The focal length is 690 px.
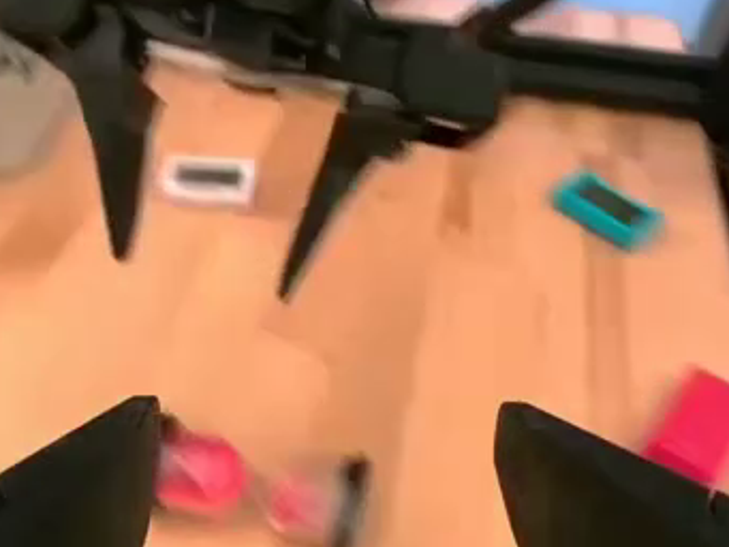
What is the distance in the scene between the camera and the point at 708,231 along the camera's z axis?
0.511m

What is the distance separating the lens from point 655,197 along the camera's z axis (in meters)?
0.532

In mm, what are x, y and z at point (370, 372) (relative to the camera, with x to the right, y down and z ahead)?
(2, 56, 391)

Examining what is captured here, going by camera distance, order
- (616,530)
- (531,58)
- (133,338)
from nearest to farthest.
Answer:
(616,530) < (133,338) < (531,58)

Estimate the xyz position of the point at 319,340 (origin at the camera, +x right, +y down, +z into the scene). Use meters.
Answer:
(-0.027, 0.039, 0.403)

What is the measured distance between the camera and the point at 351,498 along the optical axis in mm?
324

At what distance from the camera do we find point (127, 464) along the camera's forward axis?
84 mm

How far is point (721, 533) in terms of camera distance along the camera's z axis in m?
0.069

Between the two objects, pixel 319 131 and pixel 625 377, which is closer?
pixel 625 377

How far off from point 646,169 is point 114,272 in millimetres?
397

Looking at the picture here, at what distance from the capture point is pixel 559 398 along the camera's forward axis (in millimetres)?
395

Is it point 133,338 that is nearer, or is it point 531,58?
point 133,338

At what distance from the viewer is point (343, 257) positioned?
1.493 feet

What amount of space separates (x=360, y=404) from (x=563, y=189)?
0.227m

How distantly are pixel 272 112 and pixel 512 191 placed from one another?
19.8cm

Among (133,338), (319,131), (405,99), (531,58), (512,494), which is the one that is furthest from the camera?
(531,58)

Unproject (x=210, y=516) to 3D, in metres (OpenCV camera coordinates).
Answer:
(-0.074, 0.116, 0.319)

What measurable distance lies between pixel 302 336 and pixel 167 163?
0.632 feet

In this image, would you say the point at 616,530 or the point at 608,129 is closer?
the point at 616,530

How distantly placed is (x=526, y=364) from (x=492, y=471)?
0.076m

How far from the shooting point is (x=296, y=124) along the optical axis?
555 millimetres

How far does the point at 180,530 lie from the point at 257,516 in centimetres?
3.7

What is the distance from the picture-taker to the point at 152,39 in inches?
10.01
